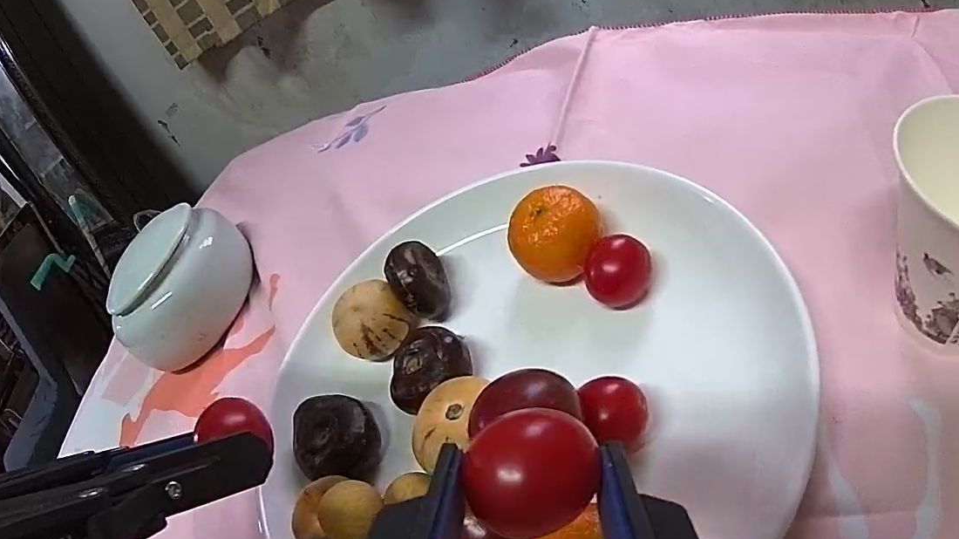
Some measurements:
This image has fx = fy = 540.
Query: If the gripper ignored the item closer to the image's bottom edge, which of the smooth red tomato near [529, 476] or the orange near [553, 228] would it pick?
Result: the orange
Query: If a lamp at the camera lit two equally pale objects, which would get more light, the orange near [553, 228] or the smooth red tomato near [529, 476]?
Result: the smooth red tomato
